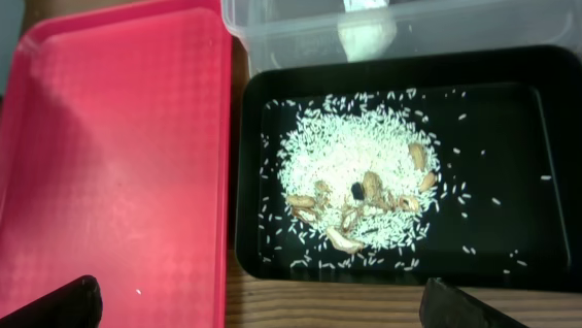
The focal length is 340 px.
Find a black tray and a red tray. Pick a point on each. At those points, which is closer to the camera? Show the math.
Black tray: pixel (525, 100), depth ≈ 28.8 cm
Red tray: pixel (104, 205), depth ≈ 35.9 cm
Depths: 28.8 < 35.9
Closer: black tray
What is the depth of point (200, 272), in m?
0.32
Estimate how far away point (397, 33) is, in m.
0.25
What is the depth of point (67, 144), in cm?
39.2
